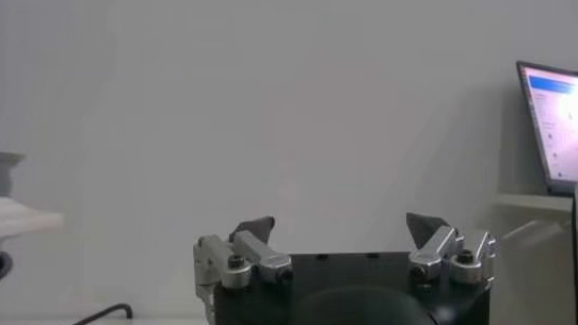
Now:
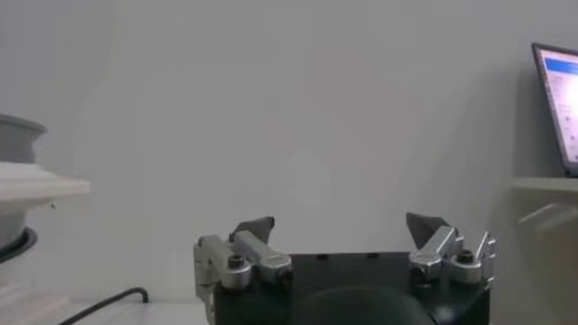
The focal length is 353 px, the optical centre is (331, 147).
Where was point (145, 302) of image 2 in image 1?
[129, 317]
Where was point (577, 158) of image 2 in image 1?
[559, 175]
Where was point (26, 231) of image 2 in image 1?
[1, 258]
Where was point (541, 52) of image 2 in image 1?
[525, 70]
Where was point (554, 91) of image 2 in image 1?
[537, 108]
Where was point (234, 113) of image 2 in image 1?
[222, 128]
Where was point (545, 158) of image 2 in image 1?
[528, 174]
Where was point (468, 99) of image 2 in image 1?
[454, 115]
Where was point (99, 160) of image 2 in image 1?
[86, 175]
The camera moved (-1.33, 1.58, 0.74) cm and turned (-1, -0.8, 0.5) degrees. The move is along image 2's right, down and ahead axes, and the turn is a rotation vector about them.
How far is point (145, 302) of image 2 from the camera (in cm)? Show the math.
Same point in image 1: (129, 317)
Lens distortion: small
With the camera's turn undone = (129, 317) rotated by (1, 0.8, -0.5) degrees = (139, 310)
Disparity in y = 310 - 302 = 8 px, too small to triangulate
Estimated depth ≈ 49.7 cm
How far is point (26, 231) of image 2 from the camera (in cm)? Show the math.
Same point in image 1: (1, 258)
Lens distortion: small
With the camera's turn undone = (1, 258) rotated by (1, 0.8, -0.5) degrees = (13, 253)
Disparity in y = 253 - 231 = 22 px
Pixels from centre = 253 - 147 = 106 px
Depth = (focal length · move down - pixels from centre · move ahead) / disparity = (353 · 1.58 - 106 · 0.74) / 22 = (557.74 - 78.44) / 22 = 479.3 / 22 = 21.8 cm
